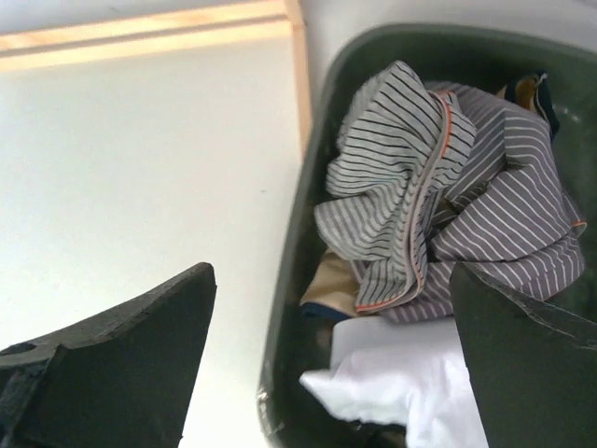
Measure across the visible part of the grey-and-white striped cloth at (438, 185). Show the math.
Actual span ≈ 16.4 cm
Endpoints: (316, 207), (554, 166)
Span in pixels = √((554 - 316)² + (207 - 166)²) = 242 px
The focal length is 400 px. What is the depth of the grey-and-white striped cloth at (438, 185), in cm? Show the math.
Depth = focal length · actual span / span in pixels = 400 · 16.4 / 242 = 27.1 cm
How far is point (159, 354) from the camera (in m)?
0.102
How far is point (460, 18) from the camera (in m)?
0.368
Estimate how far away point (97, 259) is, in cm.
36.7
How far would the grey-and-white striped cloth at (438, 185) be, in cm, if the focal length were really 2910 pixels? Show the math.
Depth = focal length · actual span / span in pixels = 2910 · 16.4 / 242 = 197.2 cm
